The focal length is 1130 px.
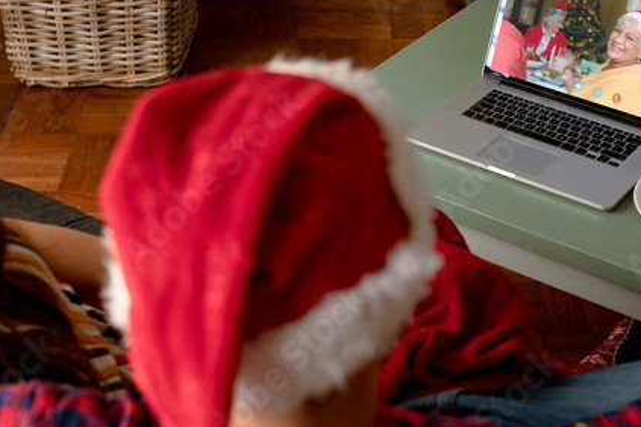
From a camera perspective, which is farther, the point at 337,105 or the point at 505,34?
the point at 505,34

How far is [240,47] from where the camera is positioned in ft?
9.45

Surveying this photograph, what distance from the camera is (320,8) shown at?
10.1 ft

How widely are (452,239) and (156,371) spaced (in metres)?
0.83

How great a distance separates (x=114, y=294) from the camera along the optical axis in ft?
2.34

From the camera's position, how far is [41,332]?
3.34ft

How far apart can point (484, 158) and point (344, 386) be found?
100 centimetres

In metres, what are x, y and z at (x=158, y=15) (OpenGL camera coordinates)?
(-0.37, 0.45, -2.55)

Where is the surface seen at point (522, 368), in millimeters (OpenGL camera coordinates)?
(225, -173, -1259)

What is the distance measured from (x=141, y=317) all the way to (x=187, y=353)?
0.05 metres

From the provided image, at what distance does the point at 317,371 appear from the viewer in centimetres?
64

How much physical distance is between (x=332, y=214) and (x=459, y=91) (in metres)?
1.22

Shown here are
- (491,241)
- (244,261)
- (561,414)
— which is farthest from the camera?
(491,241)

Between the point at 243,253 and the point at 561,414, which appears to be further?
the point at 561,414

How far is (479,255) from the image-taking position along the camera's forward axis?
1.61 metres

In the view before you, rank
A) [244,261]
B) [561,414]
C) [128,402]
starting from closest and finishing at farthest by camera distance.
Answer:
[244,261] → [128,402] → [561,414]

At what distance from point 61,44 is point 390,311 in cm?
207

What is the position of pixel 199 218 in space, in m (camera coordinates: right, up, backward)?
(-0.06, 0.00, -0.60)

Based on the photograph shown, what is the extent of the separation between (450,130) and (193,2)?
4.14 ft

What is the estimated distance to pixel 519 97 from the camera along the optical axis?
1.77m

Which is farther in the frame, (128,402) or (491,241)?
(491,241)

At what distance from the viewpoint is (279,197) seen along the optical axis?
607 millimetres

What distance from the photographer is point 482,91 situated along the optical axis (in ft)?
5.87
